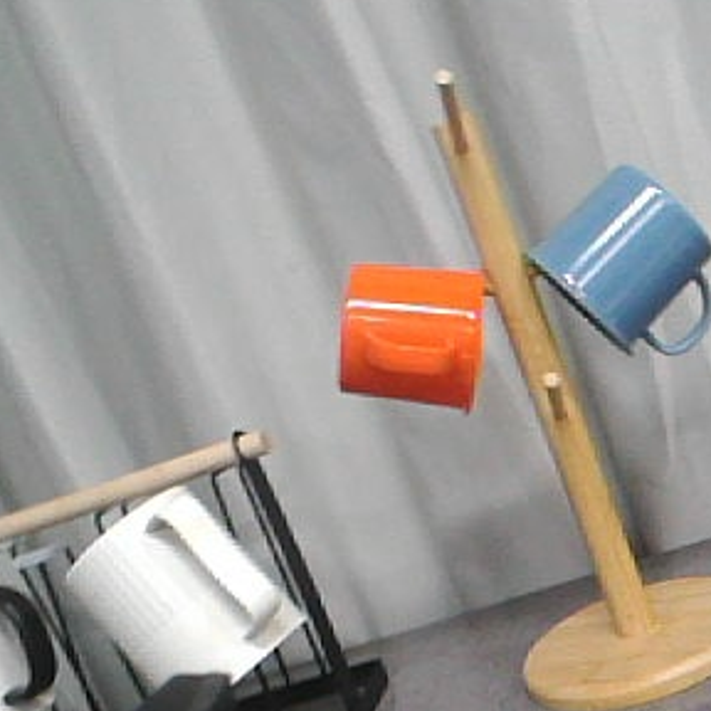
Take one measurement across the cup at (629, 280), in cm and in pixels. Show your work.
True span: about 7.1 cm
Opposite edges: (590, 320), (693, 217)
Apparent span = sqrt((693 - 590)^2 + (320 - 217)^2) = 146 px
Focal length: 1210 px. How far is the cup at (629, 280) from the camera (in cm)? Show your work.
Distance from the camera = focal length * true span / apparent span = 1210 * 7.1 / 146 = 58.8 cm
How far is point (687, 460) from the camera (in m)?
0.798
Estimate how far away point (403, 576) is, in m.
0.861
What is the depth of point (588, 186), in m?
0.756
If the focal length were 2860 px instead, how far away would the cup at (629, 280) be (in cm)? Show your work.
Distance from the camera = focal length * true span / apparent span = 2860 * 7.1 / 146 = 139.1 cm
